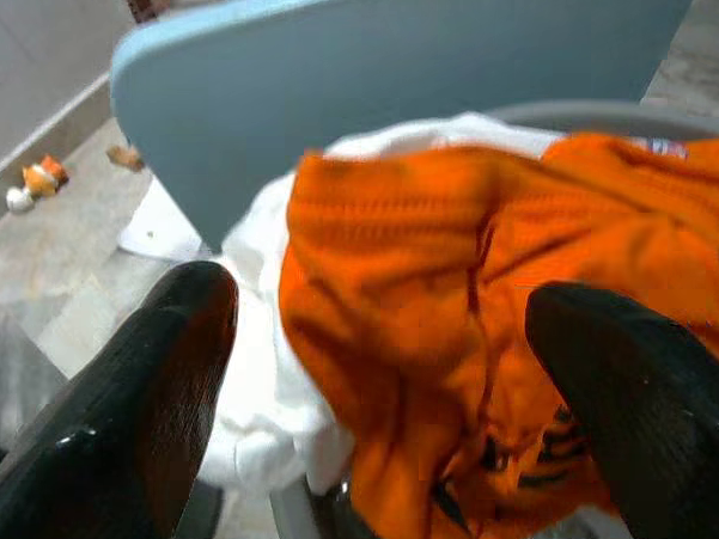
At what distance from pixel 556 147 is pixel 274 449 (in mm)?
166

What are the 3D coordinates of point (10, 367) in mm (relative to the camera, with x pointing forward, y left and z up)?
(917, 656, -184)

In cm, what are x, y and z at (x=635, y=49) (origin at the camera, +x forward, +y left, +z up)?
(34.6, -19.9, 15.9)

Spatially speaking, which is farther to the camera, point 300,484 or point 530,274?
point 300,484

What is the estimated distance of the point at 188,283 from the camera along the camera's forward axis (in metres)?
0.087

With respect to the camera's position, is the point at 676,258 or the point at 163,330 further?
the point at 676,258

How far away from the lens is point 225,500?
0.782 m

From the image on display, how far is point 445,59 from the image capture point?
311mm

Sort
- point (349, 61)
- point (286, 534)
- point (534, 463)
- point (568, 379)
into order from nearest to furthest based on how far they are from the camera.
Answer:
point (568, 379)
point (534, 463)
point (286, 534)
point (349, 61)

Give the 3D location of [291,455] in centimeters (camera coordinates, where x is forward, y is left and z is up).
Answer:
(17.8, 2.5, -6.8)

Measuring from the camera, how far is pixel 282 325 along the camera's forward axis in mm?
142

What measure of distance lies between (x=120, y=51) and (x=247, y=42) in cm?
7.4

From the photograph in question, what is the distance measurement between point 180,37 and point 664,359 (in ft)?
0.926

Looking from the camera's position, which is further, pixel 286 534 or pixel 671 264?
pixel 286 534

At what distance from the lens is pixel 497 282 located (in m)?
0.154

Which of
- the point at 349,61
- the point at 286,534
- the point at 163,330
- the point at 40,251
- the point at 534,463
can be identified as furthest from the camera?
the point at 40,251

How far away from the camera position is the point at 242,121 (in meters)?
0.311

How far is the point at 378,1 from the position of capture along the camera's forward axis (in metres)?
0.274

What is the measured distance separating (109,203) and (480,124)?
3.482ft

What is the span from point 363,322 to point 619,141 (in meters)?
0.138

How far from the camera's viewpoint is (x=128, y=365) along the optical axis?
2.51 inches

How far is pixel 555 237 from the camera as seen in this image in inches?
6.16

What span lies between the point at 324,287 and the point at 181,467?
6.9 cm
